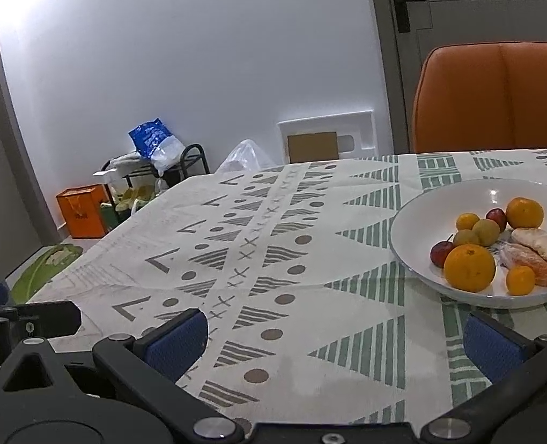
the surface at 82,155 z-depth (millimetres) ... 2440
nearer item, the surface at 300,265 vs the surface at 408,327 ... surface at 408,327
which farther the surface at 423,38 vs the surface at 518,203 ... surface at 423,38
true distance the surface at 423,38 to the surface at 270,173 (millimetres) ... 1258
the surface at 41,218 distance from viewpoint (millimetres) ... 2541
